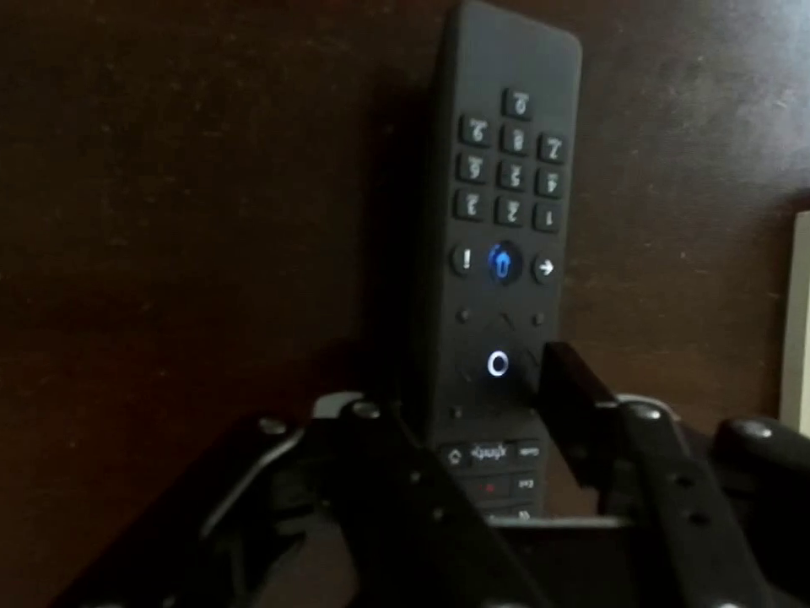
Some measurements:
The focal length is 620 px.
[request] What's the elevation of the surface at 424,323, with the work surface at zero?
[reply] Roughly 0.9 inches.
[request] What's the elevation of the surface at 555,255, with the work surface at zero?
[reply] Roughly 1.0 inches.
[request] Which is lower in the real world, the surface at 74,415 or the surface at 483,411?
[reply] The surface at 74,415.
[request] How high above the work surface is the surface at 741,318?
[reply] Roughly 0.0 inches.
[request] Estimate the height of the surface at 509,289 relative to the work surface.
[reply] Roughly 1.0 inches.
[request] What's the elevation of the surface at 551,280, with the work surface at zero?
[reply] Roughly 1.0 inches.
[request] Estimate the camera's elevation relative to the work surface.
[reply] Roughly 6.5 inches.
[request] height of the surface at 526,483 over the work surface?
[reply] Roughly 0.9 inches.
